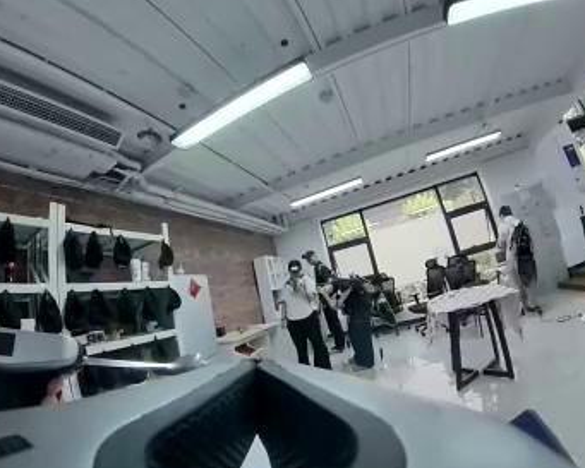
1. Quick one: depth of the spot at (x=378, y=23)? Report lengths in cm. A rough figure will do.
Approximately 174 cm
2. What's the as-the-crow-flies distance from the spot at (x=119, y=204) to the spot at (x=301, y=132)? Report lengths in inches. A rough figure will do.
Approximately 93 in
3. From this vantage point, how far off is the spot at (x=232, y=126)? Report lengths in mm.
Approximately 2667 mm
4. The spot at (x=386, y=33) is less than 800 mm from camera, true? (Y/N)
N
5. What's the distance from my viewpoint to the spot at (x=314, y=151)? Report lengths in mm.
Approximately 3672 mm
